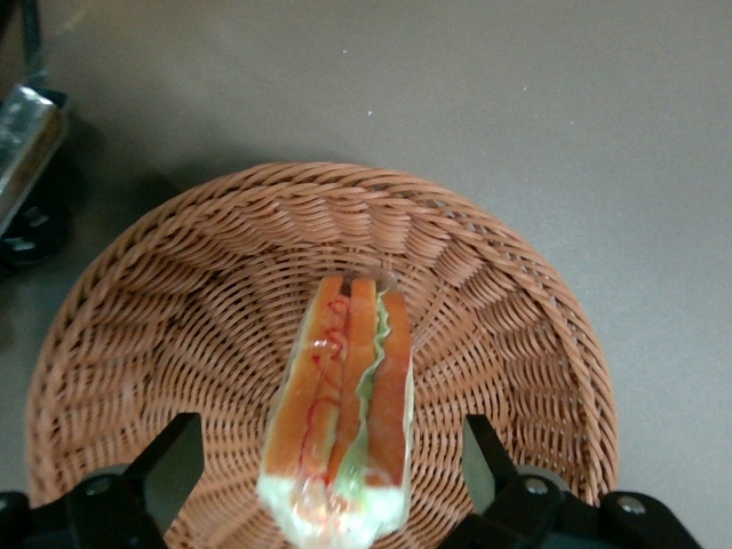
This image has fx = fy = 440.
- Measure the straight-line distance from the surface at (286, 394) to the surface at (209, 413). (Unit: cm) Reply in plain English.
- Around 11.5 centimeters.
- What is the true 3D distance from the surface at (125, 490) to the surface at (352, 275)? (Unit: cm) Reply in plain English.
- I'd say 15.7 centimeters.
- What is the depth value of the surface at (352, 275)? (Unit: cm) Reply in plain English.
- It's about 24.3 centimeters away.
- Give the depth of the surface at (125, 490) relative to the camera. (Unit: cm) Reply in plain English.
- Somewhere near 10.4 centimeters.
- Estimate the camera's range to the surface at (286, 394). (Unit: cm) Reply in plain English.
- About 16.4 centimeters from the camera.
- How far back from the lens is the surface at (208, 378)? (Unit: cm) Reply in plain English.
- Looks like 25.2 centimeters.
